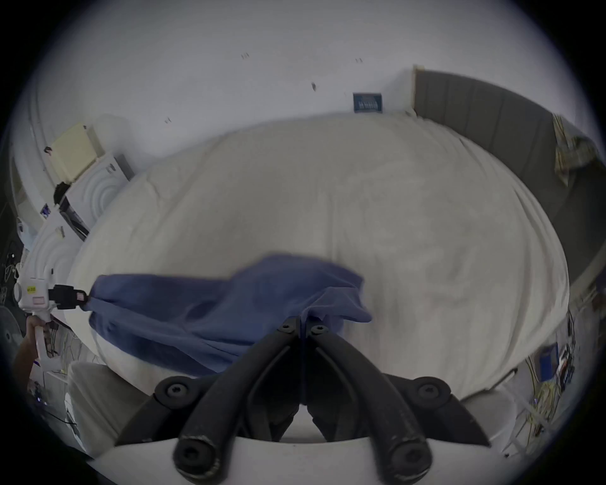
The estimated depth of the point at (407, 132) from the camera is 48.5 cm.
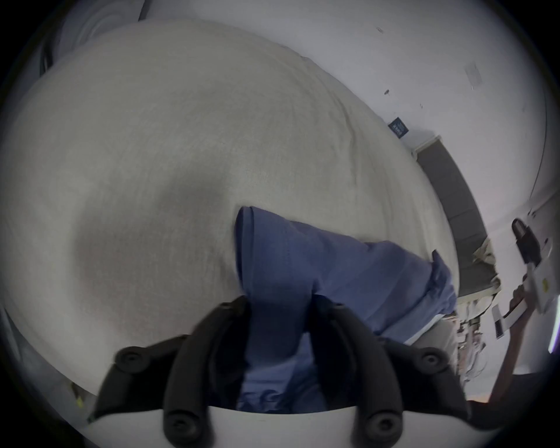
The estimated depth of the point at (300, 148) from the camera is 17.9 cm.
